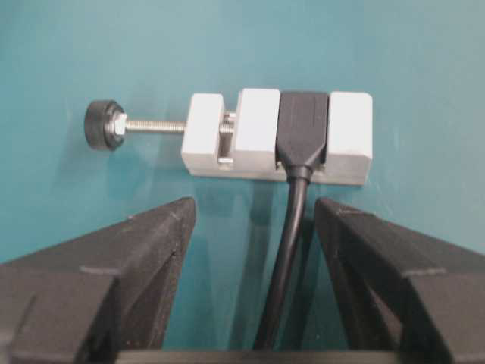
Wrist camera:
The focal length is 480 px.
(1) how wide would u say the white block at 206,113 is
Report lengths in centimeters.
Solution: about 1.2 cm
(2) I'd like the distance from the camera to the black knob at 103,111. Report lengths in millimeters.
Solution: about 156 mm
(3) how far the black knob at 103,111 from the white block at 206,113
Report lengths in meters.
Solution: about 0.033 m
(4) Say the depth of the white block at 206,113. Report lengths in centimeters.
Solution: about 15.6 cm
